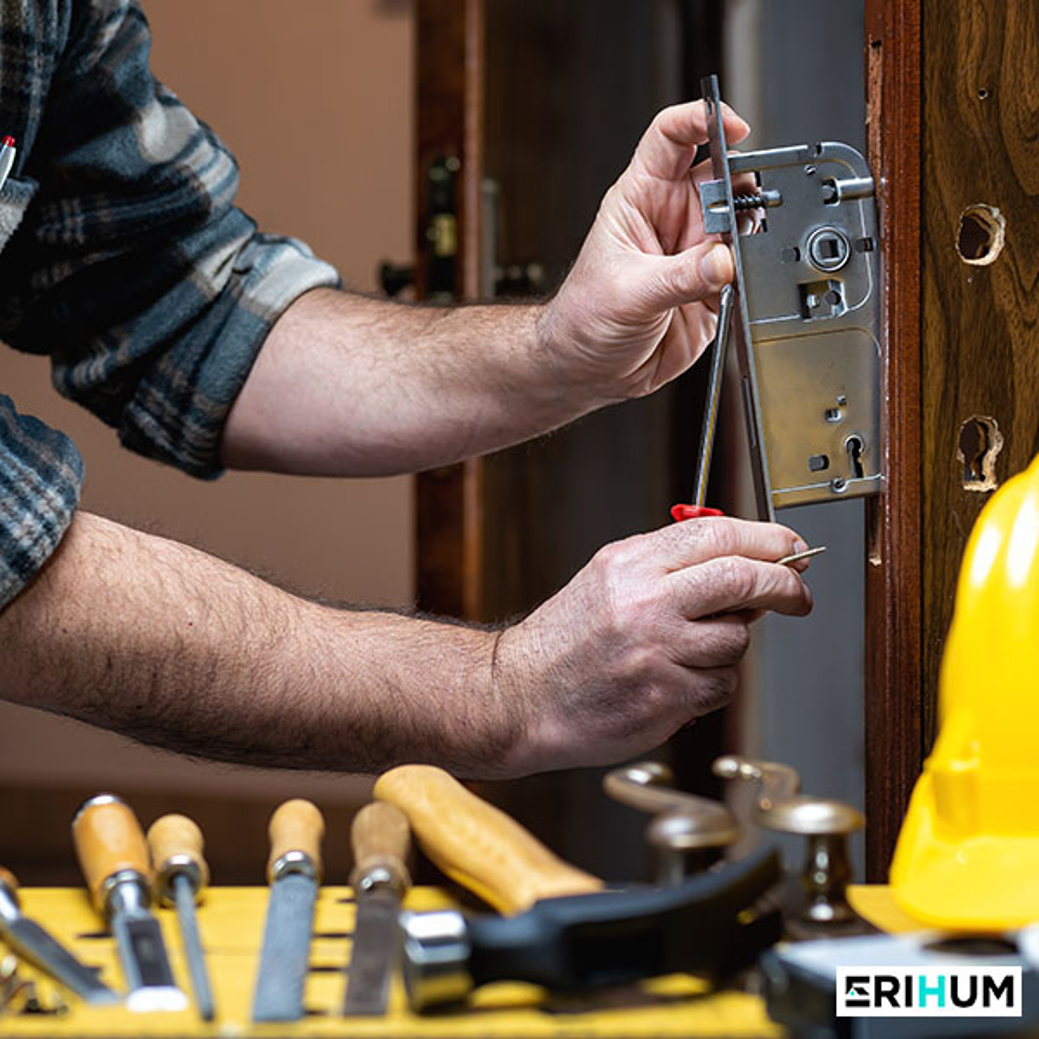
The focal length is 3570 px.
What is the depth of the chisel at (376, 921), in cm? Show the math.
Edges: (382, 801), (372, 1016)
Real size ≈ 8.4 cm
Size in the image = sqrt((382 - 372)^2 + (1016 - 801)^2) = 215 px
Depth = focal length * real size / size in the image = 3570 * 8.4 / 215 = 139.5 cm
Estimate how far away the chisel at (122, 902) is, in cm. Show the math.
Edges: (98, 795), (153, 1010)
Real size ≈ 8.8 cm
Size in the image = sqrt((153 - 98)^2 + (1010 - 795)^2) = 222 px
Depth = focal length * real size / size in the image = 3570 * 8.8 / 222 = 141.5 cm
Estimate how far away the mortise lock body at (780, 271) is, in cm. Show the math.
Edges: (711, 75), (703, 505)
Real size ≈ 19.1 cm
Size in the image = sqrt((711 - 703)^2 + (505 - 75)^2) = 430 px
Depth = focal length * real size / size in the image = 3570 * 19.1 / 430 = 158.6 cm
